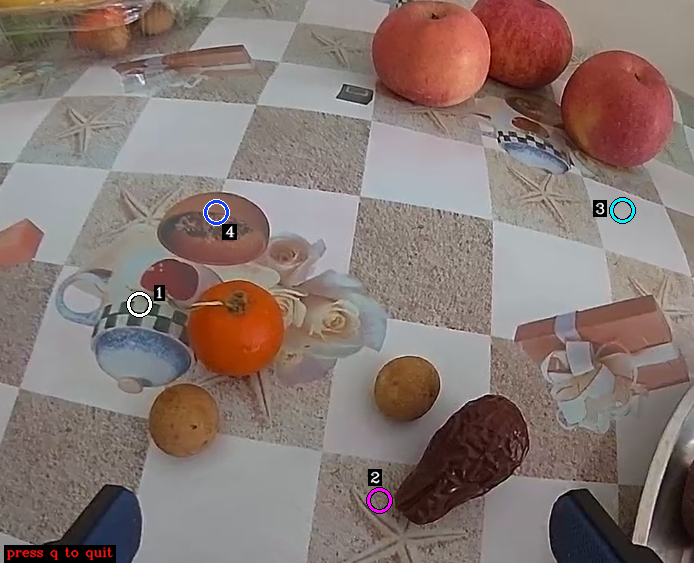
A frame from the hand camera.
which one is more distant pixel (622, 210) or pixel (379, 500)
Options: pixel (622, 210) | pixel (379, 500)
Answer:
pixel (622, 210)
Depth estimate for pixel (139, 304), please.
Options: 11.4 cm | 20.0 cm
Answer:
20.0 cm
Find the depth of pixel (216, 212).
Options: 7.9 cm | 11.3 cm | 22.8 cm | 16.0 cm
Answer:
22.8 cm
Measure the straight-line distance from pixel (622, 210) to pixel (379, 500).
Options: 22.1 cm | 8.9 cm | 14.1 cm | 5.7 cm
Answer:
22.1 cm
